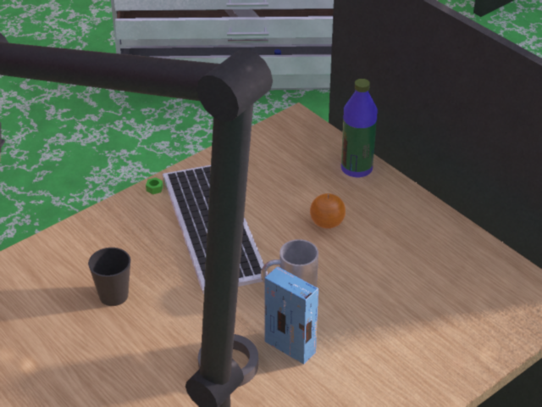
Out of the box seen at (290,315) and the spot at (174,212), closest to the camera is the box seen at (290,315).
In this image, the depth of the bottle seen at (359,132) is roughly 2.31 m.
The camera sees the spot at (389,159) at a depth of 2.60 m.
Looking through the camera, the nut seen at (154,186) is about 2.34 m away.
